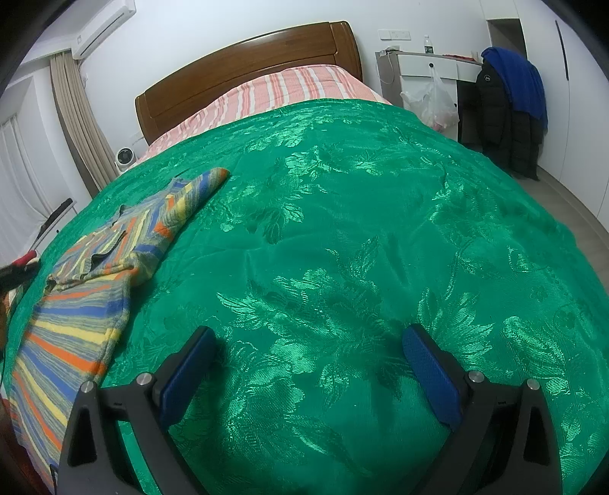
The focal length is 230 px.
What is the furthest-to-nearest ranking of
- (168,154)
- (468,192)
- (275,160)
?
(168,154) > (275,160) > (468,192)

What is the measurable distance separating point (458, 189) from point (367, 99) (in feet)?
3.07

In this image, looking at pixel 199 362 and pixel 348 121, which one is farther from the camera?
pixel 348 121

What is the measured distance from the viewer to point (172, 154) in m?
0.62

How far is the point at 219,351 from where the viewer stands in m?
0.11

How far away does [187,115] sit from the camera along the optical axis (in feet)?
4.51

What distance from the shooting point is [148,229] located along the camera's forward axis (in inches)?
7.84

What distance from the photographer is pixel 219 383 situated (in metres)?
0.09

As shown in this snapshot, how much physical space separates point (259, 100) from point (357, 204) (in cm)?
121.7

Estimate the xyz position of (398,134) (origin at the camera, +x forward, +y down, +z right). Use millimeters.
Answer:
(266, -165, 121)

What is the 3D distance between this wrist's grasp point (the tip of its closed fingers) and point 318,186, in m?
0.12

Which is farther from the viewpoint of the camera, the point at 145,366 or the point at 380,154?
the point at 380,154

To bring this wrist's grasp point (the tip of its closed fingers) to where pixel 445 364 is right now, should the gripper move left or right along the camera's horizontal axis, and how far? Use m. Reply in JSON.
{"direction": "right", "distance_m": 0.048}

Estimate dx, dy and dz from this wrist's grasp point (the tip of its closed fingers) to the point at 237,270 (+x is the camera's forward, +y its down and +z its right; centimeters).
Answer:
(1.2, -3.0, -4.4)

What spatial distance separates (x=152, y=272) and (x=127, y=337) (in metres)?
0.06

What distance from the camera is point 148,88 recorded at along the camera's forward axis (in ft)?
4.01

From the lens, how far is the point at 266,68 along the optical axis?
1.18 meters

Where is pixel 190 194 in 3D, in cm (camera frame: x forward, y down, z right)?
(22.8, -7.0, -12.6)

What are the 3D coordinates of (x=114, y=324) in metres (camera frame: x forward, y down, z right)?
(0.118, 0.044, -0.131)

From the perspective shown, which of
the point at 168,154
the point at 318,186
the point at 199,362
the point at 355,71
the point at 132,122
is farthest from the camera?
the point at 132,122

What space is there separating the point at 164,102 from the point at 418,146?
78.07 inches

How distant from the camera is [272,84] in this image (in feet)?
3.48

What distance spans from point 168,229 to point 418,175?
0.746ft

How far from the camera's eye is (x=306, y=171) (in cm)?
21.8

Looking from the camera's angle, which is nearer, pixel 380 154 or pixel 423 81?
pixel 380 154

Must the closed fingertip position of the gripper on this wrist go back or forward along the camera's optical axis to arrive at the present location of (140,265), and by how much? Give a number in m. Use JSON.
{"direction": "forward", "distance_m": 0.028}

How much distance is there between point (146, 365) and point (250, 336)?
6.7 cm
